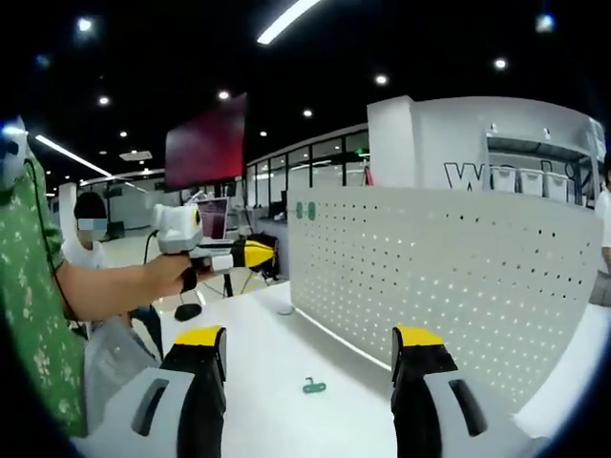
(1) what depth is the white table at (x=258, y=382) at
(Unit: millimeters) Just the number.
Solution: 322
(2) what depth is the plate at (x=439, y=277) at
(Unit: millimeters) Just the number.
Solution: 260
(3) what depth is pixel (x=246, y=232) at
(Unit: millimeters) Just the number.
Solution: 4675
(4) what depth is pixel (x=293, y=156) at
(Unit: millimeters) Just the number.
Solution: 5024
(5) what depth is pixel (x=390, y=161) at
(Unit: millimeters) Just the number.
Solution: 2435
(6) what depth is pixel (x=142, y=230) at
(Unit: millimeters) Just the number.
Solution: 4379
